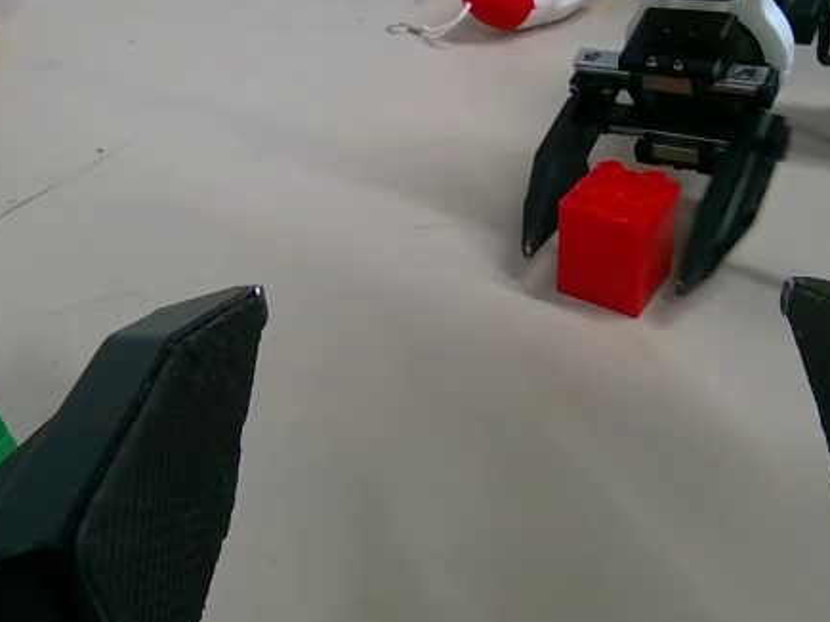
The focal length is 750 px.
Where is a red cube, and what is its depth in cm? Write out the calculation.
Location: (619, 216)
Endpoints: (606, 308), (624, 168)
Apparent span = √((624 - 606)² + (308 - 168)²) = 141 px
Physical span ≈ 4.8 cm
Depth = focal length × physical span / apparent span = 750 × 4.8 / 141 = 25.5 cm
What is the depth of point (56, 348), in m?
0.263
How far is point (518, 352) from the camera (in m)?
0.248
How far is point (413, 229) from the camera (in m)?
0.309
